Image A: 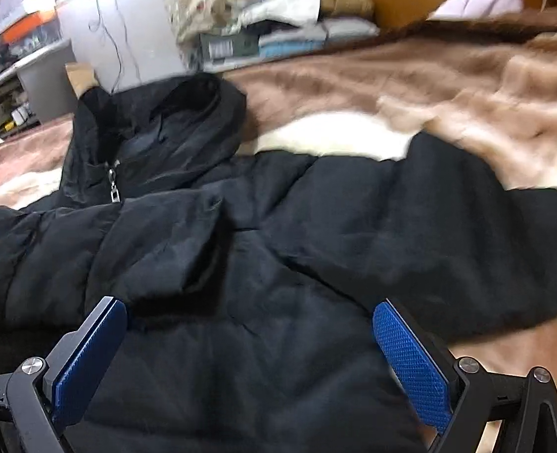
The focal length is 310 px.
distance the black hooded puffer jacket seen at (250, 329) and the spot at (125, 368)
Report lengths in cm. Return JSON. {"result_cm": 9.2}
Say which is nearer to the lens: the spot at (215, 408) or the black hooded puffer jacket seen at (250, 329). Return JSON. {"result": "spot at (215, 408)"}
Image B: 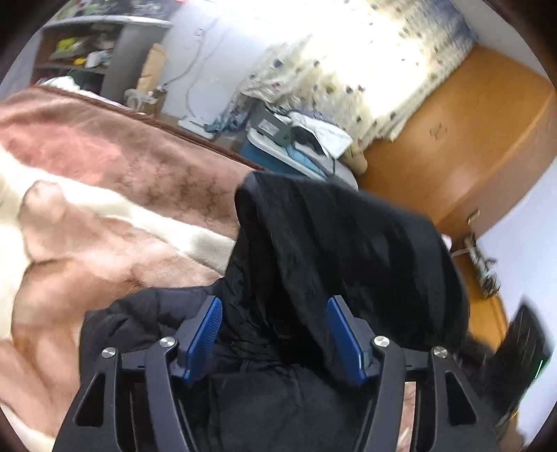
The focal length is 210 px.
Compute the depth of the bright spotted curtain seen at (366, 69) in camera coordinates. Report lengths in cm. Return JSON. {"result_cm": 86.6}
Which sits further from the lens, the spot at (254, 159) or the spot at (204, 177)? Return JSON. {"result": "spot at (254, 159)"}
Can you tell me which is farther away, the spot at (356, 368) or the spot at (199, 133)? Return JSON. {"result": "spot at (199, 133)"}
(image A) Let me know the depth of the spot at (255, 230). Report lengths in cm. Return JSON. {"result_cm": 25.0}
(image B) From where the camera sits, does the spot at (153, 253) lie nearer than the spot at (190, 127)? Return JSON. {"result": true}
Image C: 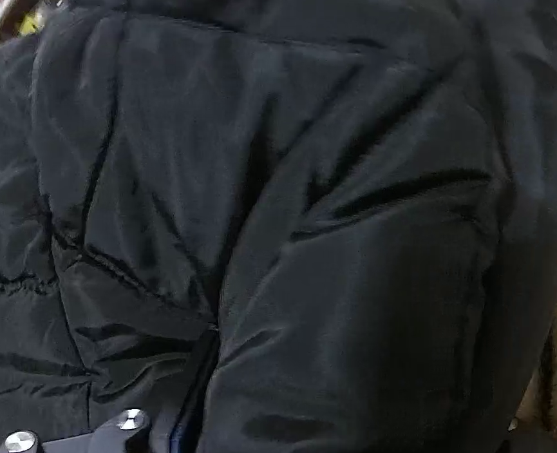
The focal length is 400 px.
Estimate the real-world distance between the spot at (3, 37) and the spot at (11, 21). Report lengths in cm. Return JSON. {"result_cm": 8.7}
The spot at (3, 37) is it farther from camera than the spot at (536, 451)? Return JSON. {"result": true}
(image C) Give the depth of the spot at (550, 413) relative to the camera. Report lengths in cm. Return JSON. {"result_cm": 8.3}
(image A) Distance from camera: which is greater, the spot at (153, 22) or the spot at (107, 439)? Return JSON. {"result": "spot at (153, 22)"}
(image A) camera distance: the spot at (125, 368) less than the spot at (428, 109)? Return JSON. {"result": true}
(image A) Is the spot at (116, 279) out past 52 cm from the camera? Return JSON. {"result": false}
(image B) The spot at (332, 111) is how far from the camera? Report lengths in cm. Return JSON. {"result_cm": 111.3}
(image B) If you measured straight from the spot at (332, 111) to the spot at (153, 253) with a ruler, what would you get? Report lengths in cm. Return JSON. {"result_cm": 129.1}
